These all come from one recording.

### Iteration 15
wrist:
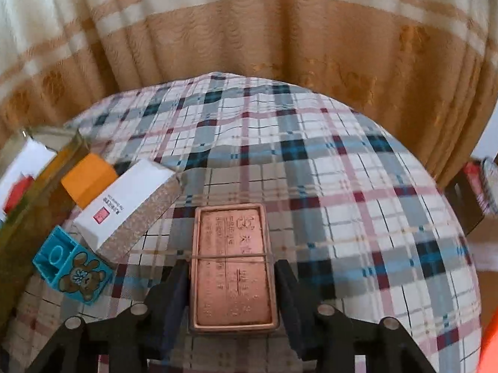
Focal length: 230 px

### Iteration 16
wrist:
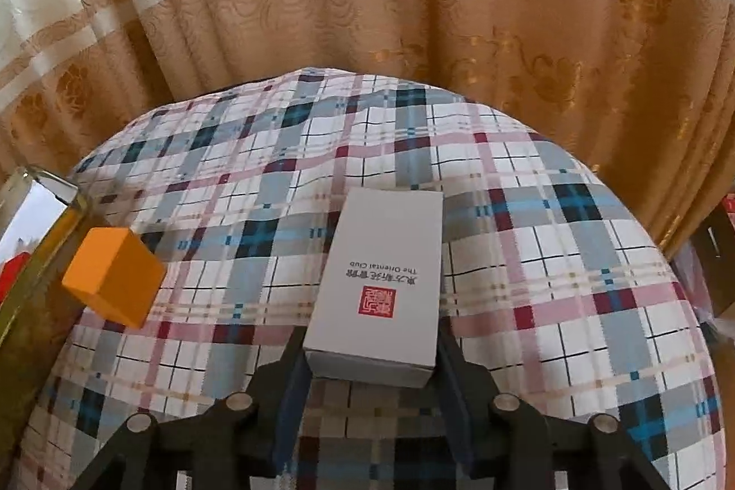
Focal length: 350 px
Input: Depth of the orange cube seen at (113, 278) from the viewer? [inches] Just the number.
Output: 5.1
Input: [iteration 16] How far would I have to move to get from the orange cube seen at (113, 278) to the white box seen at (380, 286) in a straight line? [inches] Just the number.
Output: 4.9
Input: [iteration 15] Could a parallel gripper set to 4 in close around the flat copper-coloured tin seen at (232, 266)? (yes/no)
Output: Yes
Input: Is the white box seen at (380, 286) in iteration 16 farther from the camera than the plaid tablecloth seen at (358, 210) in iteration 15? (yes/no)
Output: No
